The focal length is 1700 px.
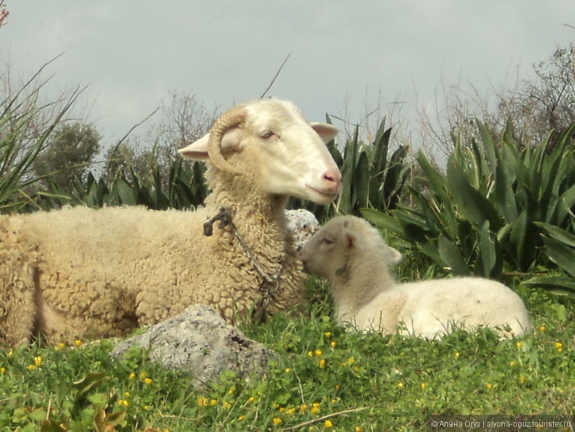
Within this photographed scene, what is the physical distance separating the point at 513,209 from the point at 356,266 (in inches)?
90.1

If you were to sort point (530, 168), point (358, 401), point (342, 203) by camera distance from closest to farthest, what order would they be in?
point (358, 401), point (530, 168), point (342, 203)

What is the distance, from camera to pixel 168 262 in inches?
433

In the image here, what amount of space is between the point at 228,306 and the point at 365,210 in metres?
4.51

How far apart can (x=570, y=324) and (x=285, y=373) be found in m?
3.55

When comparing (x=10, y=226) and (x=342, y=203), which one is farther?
(x=342, y=203)

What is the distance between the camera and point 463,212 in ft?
46.0

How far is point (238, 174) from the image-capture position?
1121cm

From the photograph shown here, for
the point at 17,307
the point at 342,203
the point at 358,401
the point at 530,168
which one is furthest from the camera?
the point at 342,203

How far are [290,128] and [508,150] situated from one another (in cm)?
429

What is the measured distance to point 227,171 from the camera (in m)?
11.2

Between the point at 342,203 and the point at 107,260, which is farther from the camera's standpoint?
the point at 342,203

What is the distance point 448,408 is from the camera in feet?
26.0

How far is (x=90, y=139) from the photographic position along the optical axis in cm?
4941

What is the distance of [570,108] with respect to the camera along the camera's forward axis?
4625cm

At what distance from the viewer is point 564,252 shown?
42.6ft

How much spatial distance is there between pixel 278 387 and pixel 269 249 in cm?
315

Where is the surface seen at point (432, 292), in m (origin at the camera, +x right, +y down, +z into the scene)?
(0.94, 0.50, 11.09)

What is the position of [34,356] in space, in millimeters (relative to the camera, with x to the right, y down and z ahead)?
(-1389, 773, 9359)

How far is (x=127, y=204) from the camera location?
1795cm

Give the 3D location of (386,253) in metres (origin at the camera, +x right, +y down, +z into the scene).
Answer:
(0.73, 0.28, 12.52)

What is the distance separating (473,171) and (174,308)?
6.38 metres
